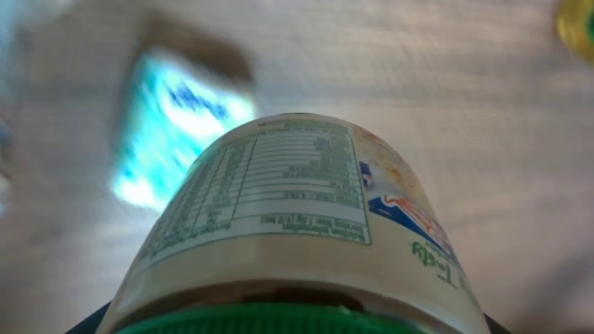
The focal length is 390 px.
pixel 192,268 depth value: 2.6in
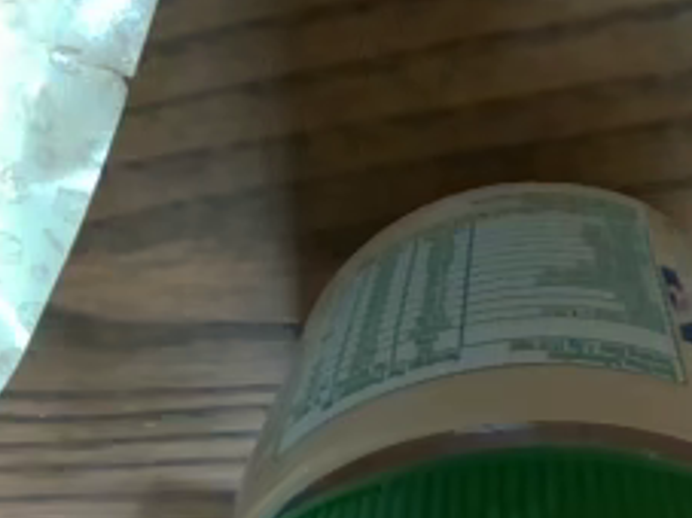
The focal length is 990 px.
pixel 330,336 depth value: 4.4in
